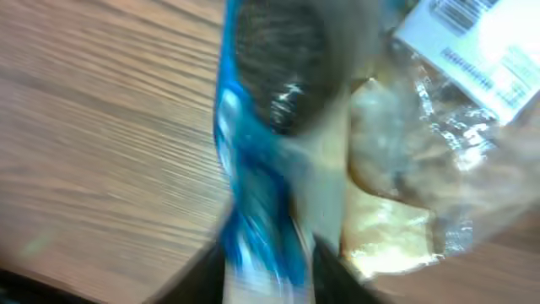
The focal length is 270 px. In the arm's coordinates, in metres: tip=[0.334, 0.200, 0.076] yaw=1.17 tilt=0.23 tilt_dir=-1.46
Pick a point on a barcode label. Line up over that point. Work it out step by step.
Barcode label: at (461, 13)
Going straight down, the gripper lands at: (295, 139)
Error right in the picture: about 0.051 m
Error up in the picture: about 0.073 m
Picture right, in the arm's axes = (cos(yaw), sin(yaw)) = (cos(1.17), sin(1.17)) = (0.390, 0.921)
Picture up, in the arm's axes = (-sin(yaw), cos(yaw)) = (-0.921, 0.390)
Move = error right * picture right + error up * picture up = 0.051 * (0.390, 0.921) + 0.073 * (-0.921, 0.390) = (-0.047, 0.075) m
Target = tip + move = (0.334, 0.200) + (-0.047, 0.075) = (0.287, 0.275) m
Length of the move = sqrt((-0.047)^2 + 0.075^2) = 0.089 m
Lined up already (within 0.02 m)? 0.089 >= 0.02, so no
